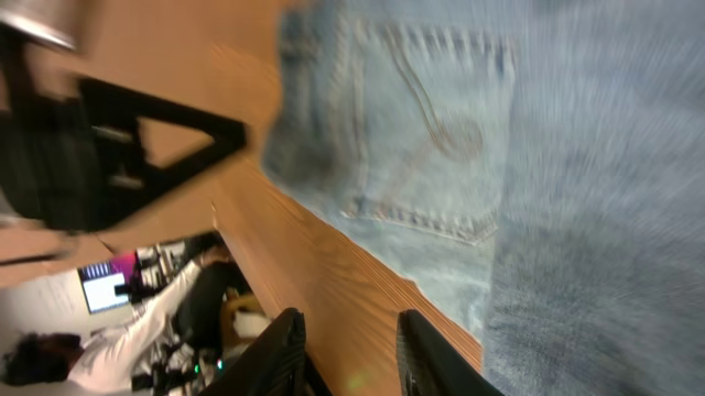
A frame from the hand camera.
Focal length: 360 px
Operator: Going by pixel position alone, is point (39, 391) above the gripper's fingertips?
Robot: No.
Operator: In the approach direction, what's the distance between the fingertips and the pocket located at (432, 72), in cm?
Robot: Approximately 15.3 cm.
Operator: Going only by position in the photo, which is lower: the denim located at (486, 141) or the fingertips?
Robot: In the photo, the fingertips appear lower than the denim located at (486, 141).
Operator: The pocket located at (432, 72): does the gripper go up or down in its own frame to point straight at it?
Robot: It's up in the gripper's frame.
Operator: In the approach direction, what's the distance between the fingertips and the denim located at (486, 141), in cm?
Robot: Approximately 12.8 cm.
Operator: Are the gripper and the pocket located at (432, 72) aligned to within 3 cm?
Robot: no
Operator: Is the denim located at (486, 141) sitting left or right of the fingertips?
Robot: The denim located at (486, 141)? right.
